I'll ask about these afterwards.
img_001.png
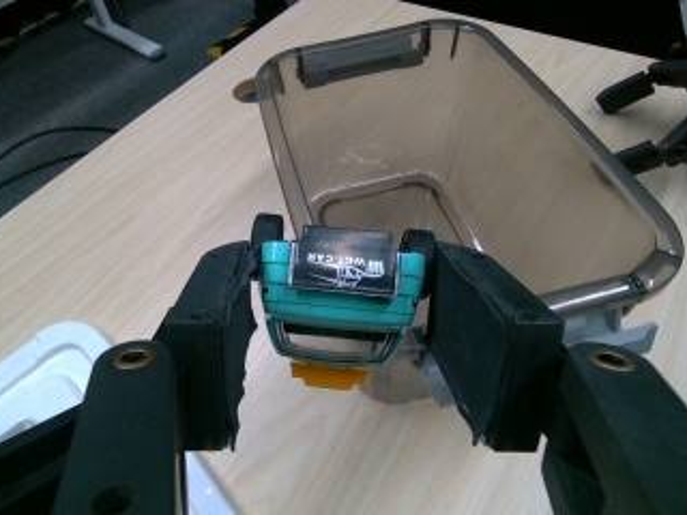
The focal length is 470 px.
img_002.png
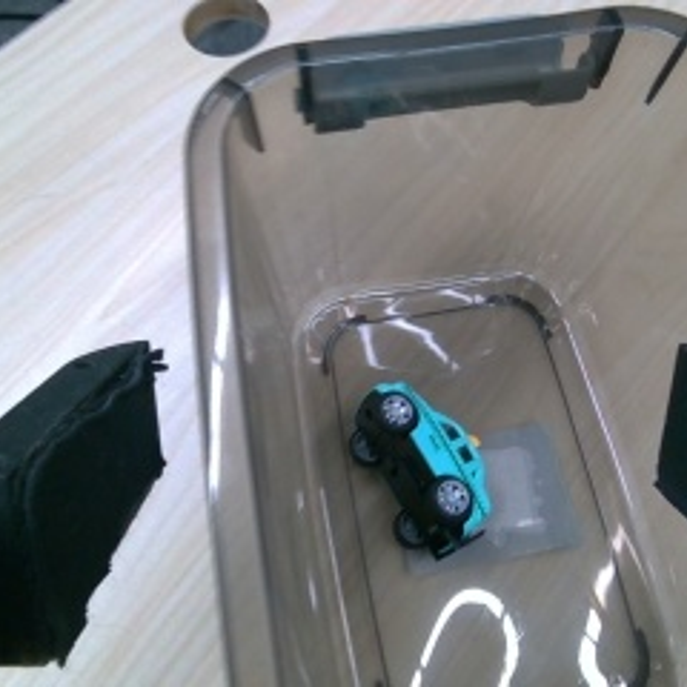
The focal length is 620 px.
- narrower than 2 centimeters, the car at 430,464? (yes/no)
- No
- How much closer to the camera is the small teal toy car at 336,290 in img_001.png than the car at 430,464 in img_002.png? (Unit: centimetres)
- 12.3 centimeters
